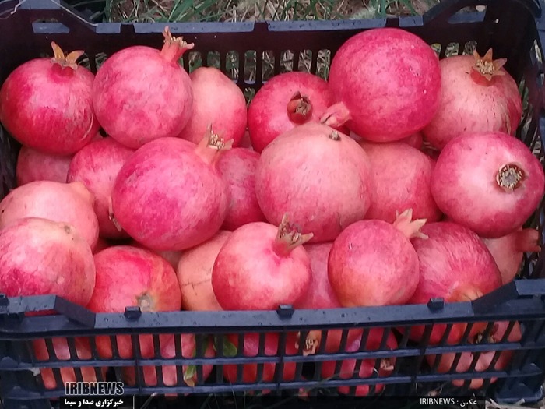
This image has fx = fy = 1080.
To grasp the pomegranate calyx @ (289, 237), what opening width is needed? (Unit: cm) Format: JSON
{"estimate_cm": 2.5}
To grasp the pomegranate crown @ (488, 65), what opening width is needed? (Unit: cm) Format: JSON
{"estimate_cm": 2.5}
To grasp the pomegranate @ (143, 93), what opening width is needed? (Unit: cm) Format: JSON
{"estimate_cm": 8.5}
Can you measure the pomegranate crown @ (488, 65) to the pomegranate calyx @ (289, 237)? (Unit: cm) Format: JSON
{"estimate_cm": 26.3}
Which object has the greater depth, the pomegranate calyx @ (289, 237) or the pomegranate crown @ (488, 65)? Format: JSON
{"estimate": "pomegranate crown"}
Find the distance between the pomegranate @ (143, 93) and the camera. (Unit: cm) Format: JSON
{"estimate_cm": 89.9}
